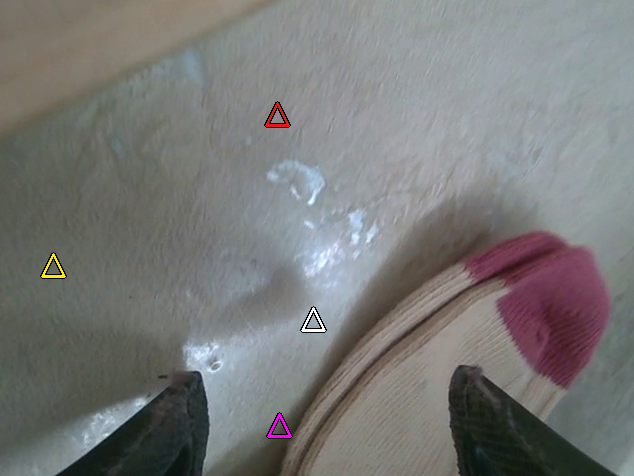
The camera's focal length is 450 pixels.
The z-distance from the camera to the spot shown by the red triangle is 10.0 cm.
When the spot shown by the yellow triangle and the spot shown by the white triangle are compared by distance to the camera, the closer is the spot shown by the yellow triangle.
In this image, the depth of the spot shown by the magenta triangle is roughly 12.1 cm.
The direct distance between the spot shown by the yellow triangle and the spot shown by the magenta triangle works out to 7.0 cm.
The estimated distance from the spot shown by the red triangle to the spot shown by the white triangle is 5.3 cm.
